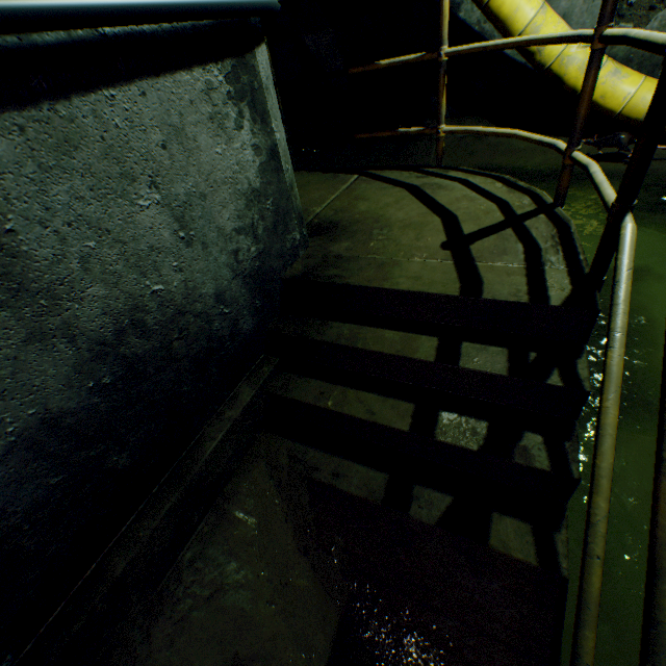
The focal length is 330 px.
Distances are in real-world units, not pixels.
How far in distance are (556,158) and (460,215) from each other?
3.58 m

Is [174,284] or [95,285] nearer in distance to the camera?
[95,285]

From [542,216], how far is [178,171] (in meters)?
1.79

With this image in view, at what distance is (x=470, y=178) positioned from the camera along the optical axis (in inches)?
94.9

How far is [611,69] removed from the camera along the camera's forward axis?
3.62 meters

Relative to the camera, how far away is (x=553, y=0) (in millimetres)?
3953

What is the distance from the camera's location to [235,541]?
1.36m

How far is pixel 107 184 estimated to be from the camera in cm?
97

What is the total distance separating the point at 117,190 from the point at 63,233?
0.20 meters

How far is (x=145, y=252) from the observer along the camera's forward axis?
110 cm

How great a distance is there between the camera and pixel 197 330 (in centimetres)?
135

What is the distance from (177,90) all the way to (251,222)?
21.2 inches

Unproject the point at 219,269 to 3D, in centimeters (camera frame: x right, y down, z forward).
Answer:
(-48, -27, 140)

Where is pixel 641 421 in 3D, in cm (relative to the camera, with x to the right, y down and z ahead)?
(173, 50, 187)

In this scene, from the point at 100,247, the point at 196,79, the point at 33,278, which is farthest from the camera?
the point at 196,79

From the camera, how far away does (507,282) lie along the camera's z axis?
1.43 meters

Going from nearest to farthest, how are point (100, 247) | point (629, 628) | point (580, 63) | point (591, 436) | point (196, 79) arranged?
point (100, 247) < point (196, 79) < point (629, 628) < point (591, 436) < point (580, 63)

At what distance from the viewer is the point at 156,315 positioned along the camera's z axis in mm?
1180

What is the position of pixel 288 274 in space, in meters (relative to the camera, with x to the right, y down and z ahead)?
(-0.24, -0.32, 1.82)

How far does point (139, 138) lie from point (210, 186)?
0.30 metres

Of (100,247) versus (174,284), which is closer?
(100,247)

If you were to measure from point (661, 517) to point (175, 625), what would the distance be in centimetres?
146

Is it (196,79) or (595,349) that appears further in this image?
(595,349)
